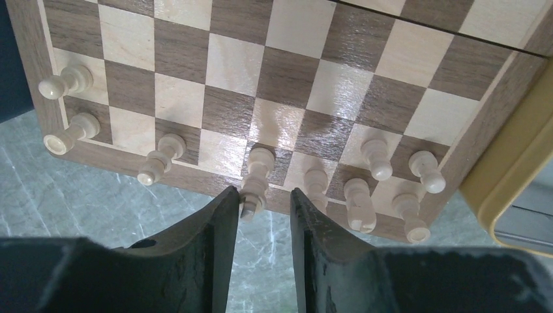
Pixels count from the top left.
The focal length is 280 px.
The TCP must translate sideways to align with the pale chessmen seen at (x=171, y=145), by 2.4 inches left.
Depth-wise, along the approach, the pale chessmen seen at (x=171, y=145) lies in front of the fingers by 1.6 inches.
